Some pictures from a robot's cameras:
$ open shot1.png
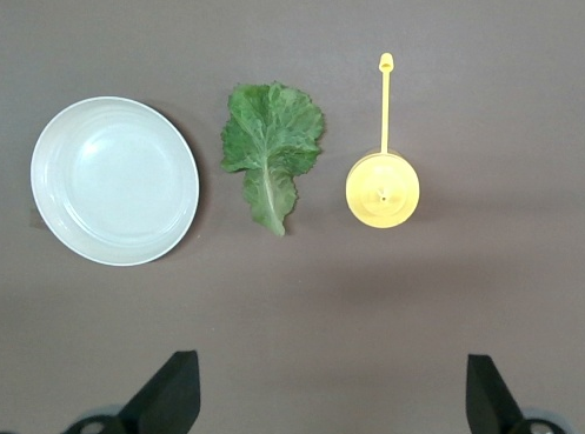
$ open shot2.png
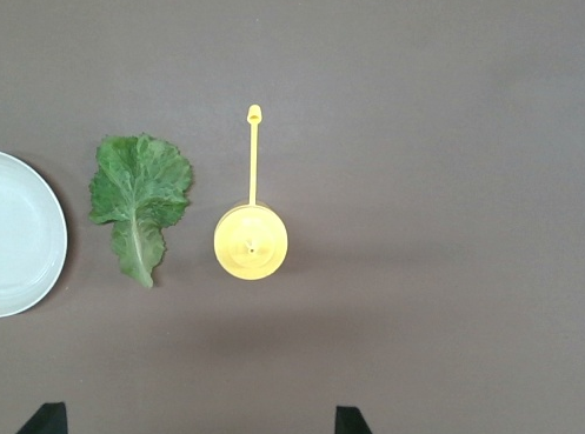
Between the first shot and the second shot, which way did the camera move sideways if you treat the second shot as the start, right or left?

left

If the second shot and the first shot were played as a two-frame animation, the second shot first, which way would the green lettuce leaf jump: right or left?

right

